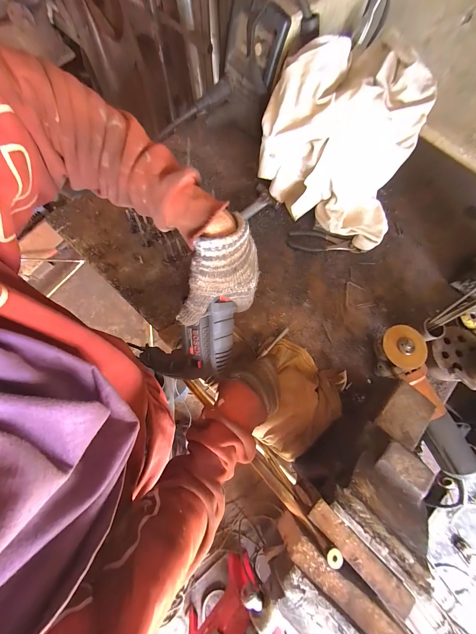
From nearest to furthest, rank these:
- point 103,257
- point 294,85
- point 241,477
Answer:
point 294,85
point 103,257
point 241,477

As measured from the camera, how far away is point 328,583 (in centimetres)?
22.8

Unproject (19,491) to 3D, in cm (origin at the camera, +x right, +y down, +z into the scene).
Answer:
(-12.6, 10.0, 13.4)

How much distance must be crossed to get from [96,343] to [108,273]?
0.292 meters

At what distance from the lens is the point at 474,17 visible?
48.0 centimetres

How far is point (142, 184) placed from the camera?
0.237 m

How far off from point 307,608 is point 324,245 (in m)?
0.577

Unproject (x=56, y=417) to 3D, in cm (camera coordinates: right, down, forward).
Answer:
(-13.7, 7.6, 17.6)

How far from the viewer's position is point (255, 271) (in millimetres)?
322

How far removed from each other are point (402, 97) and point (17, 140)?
0.619 metres

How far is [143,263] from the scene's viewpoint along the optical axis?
52.6 centimetres

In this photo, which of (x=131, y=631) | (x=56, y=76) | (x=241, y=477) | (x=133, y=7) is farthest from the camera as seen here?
(x=241, y=477)

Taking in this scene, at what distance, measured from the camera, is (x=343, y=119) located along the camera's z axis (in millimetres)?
416

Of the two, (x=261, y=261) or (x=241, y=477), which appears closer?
(x=261, y=261)

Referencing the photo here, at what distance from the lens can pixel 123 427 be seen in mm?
248

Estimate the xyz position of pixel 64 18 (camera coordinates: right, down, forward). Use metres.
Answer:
(-0.523, -0.897, 0.699)

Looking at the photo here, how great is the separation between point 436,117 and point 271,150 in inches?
20.95

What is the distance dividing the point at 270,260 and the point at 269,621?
0.575 m

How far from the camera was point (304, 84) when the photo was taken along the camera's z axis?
41.6 centimetres

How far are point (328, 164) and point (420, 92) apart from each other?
0.215 meters

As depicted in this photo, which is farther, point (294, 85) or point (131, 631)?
point (294, 85)

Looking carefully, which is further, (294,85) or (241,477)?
(241,477)

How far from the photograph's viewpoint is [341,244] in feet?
1.808
